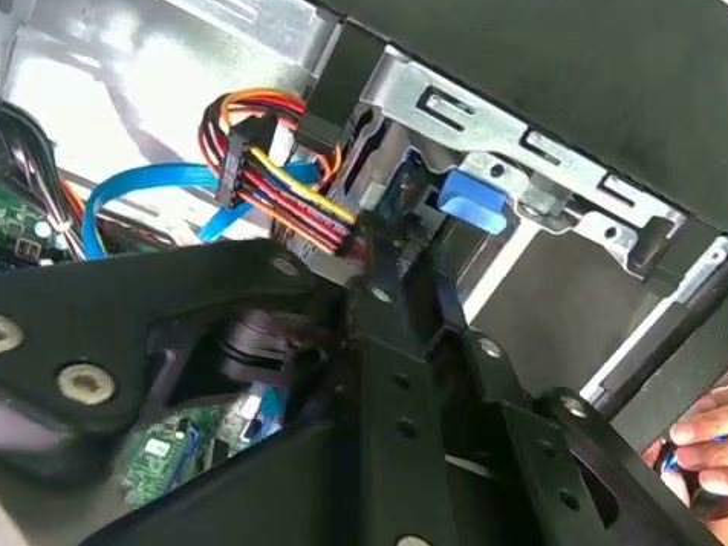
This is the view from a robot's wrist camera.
Input: distance camera the spot at (294, 187)
I need it in cm. Round it.
Output: 15 cm
Input: Determine the distance from the spot at (585, 537) to the spot at (539, 172). I need it in cm. Round it.
Output: 8 cm
Input: Camera distance of the spot at (291, 222), in cm? Round it.
Output: 15 cm
Input: I want the one farther from the camera, the spot at (585, 537) or the spot at (604, 208).
Output: the spot at (604, 208)
